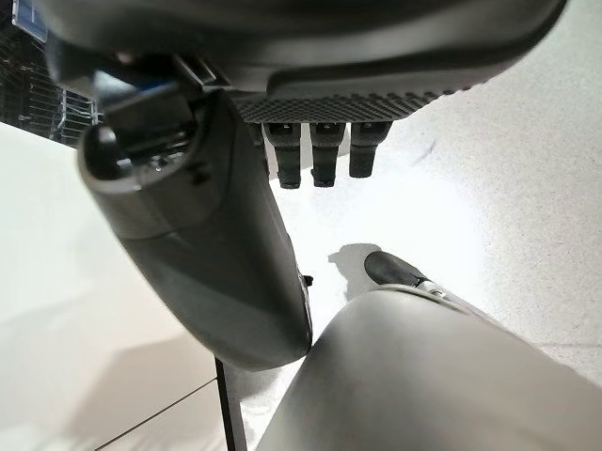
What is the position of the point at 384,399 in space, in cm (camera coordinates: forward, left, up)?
(6.6, -2.0, -3.8)

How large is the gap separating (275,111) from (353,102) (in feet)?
0.073

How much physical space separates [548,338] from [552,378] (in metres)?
0.570

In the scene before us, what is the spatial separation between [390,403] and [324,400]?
0.016m

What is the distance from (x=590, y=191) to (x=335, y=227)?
487mm

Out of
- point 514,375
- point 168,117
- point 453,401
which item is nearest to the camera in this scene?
point 168,117

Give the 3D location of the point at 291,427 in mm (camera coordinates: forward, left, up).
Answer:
(70, 2, -48)

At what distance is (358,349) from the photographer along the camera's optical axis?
0.085 metres

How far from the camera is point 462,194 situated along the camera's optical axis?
1.933ft

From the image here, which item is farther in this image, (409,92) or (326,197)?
(326,197)

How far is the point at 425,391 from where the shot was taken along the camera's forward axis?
2.76 inches

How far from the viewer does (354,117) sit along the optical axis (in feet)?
0.287

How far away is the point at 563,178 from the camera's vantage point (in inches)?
21.24

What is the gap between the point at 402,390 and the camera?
0.068m

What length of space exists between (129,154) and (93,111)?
648 millimetres

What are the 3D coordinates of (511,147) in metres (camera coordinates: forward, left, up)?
(0.574, -0.432, 0.178)

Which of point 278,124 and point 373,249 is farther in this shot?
point 373,249

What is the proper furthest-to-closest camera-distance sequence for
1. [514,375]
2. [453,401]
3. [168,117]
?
[514,375] → [453,401] → [168,117]

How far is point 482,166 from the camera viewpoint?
58.4 cm

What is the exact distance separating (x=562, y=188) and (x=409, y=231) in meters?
0.288

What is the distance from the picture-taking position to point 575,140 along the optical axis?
54.2 cm

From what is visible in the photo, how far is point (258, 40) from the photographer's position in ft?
0.156
